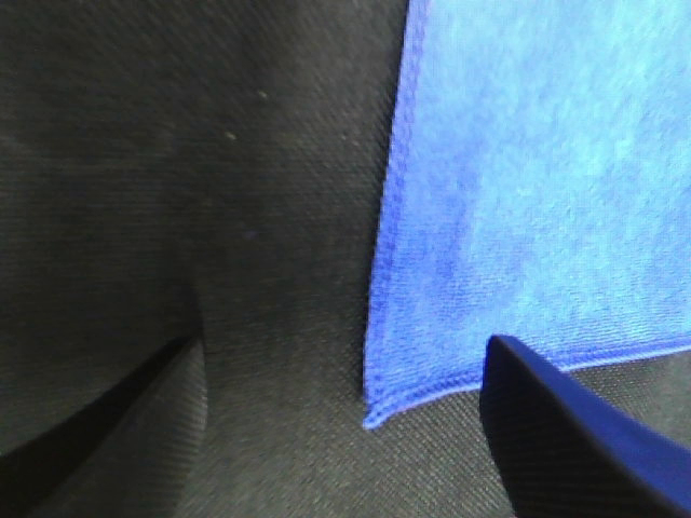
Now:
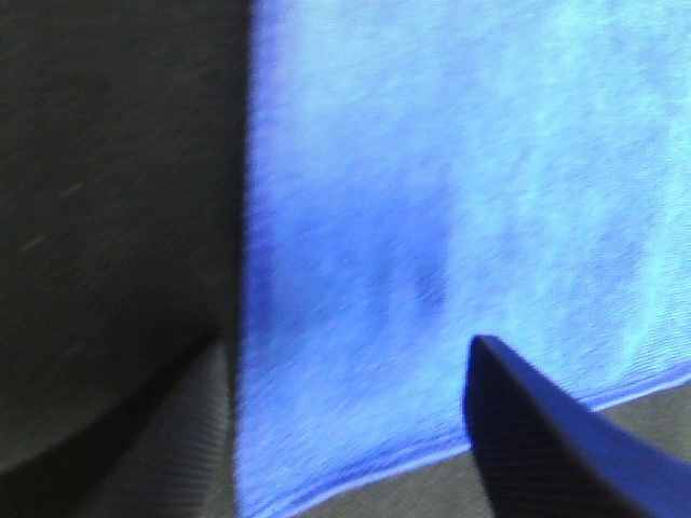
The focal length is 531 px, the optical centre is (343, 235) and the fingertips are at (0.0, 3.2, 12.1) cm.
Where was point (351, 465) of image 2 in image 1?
[454, 375]
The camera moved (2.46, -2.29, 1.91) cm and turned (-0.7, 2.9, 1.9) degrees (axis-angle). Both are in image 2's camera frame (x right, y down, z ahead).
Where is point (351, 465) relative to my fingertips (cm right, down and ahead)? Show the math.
Match in image 1: (454, 375)
Lens distortion: small
With the camera's turn undone = (454, 375) rotated by (0.7, -2.9, -1.9) degrees = (430, 364)
Parallax in y = 364 - 465 = -101 px
Pixels from centre = 364 - 235 = 129 px
Depth = (focal length * move down - pixels from centre * move ahead) / parallax = (531 * (-2.29) - 129 * 1.91) / (-101) = (-1215.99 - 246.39) / (-101) = -1462.38 / (-101) = 14.5 cm
Right of the camera = (x - centre x) * depth / focal length = (351 - 343) * 14.5 / 531 = 0.2 cm
Down from the camera = (y - centre y) * depth / focal length = (465 - 235) * 14.5 / 531 = 6.3 cm
Offset = (right, down, depth) - fingertips = (0.2, 6.3, 14.5) - (0.0, 3.2, 12.1) = (0.2, 3.1, 2.4) cm
Between the fingers? no
